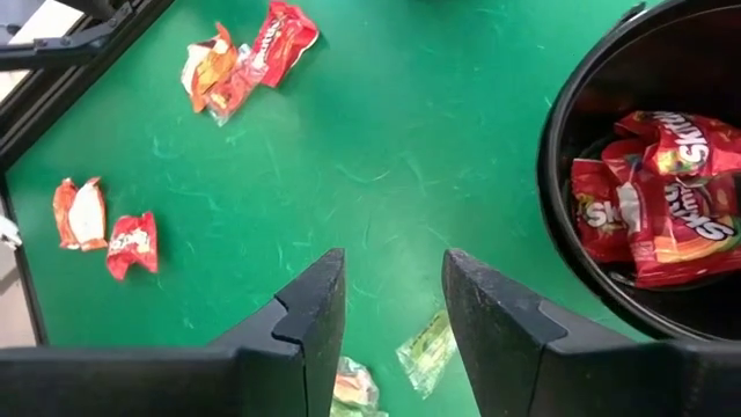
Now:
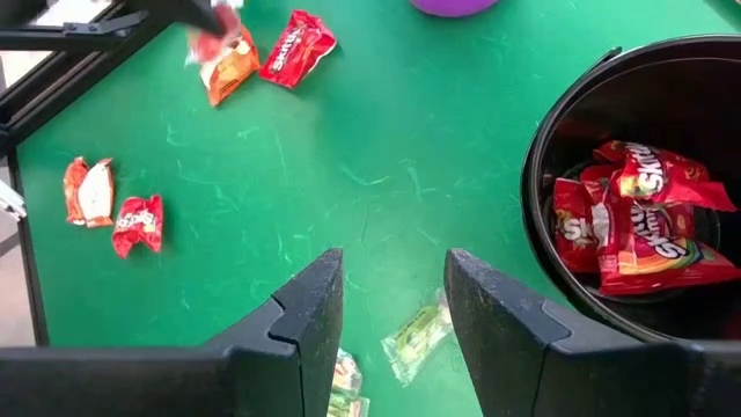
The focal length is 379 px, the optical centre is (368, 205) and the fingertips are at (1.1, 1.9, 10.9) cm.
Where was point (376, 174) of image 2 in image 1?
[375, 170]
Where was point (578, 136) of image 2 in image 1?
[596, 109]
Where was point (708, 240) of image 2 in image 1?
out of view
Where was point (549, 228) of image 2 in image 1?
[570, 215]
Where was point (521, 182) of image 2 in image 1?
[537, 166]
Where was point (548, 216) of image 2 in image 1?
[567, 201]
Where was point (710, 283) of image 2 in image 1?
out of view
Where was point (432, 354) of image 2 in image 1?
[451, 362]
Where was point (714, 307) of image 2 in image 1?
out of view
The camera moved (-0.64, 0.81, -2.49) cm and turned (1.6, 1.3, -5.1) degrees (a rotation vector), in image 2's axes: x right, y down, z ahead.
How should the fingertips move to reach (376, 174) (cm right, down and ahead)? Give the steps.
Match in image 1: (375, 170)
Lens distortion: small
Corrected for the turn = (375, 170) rotated by (-1.6, -1.3, 5.1) degrees = (369, 181)
Disparity in x = 369 − 376 = -7 px, too small to triangulate
Depth by eye ≈ 33.8 cm
Right of the camera = (x − centre x) × depth / focal length = (376 − 368) × 33.8 / 379 = 0.7 cm
Down from the camera = (y − centre y) × depth / focal length = (174 − 205) × 33.8 / 379 = -2.8 cm
Offset = (right, down, depth) − fingertips = (0.7, -2.8, 33.8) − (1.1, 1.9, 10.9) = (-0.4, -4.7, 22.9) cm
If I closed now, would that point be between the fingertips? no
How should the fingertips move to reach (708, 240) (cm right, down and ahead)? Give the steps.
Match in image 1: out of view, so can't triangulate
Depth by eye ≈ 24.7 cm
Right of the camera ≈ 22.5 cm
Down from the camera ≈ 2.3 cm
Offset = (right, down, depth) − fingertips = (22.5, 2.3, 24.7) − (1.1, 1.9, 10.9) = (21.4, 0.4, 13.8) cm
If I closed now, would that point be between the fingertips? no
